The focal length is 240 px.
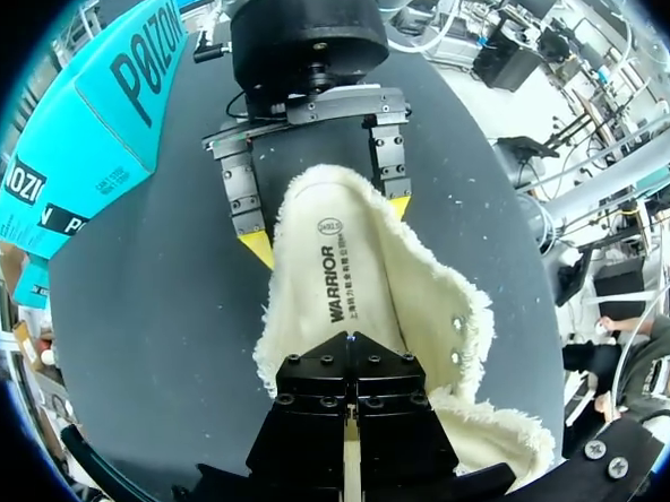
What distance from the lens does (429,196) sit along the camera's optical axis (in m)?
0.21

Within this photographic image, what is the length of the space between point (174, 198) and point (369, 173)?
18.7 cm

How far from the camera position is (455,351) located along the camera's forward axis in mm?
95

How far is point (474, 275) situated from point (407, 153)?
0.14m

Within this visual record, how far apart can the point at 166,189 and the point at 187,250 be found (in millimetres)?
72

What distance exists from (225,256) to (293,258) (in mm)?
67

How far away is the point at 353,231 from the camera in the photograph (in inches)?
6.50

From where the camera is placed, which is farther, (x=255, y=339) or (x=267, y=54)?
(x=255, y=339)

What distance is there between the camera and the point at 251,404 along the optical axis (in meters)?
0.16

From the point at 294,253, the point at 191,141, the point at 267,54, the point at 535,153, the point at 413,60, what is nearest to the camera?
the point at 267,54

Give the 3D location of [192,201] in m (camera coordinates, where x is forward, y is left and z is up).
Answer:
(0.188, 0.130, 0.044)

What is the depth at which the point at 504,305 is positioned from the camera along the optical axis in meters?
0.20

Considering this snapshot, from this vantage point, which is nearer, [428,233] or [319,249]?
[319,249]

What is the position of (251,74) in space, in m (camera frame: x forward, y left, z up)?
(0.077, 0.037, 0.075)

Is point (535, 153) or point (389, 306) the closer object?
point (389, 306)

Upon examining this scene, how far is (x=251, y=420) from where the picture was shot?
15.2 centimetres

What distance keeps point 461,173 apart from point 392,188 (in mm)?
123

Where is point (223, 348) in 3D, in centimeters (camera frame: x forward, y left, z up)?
(16.5, 9.0, -7.7)

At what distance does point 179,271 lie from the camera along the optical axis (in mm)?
173

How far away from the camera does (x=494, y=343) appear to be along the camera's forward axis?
185 millimetres

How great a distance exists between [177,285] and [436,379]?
20.4 cm

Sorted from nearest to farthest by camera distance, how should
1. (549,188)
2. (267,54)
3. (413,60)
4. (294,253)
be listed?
(267,54) < (294,253) < (413,60) < (549,188)

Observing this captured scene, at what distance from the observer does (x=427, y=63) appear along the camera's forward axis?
275mm
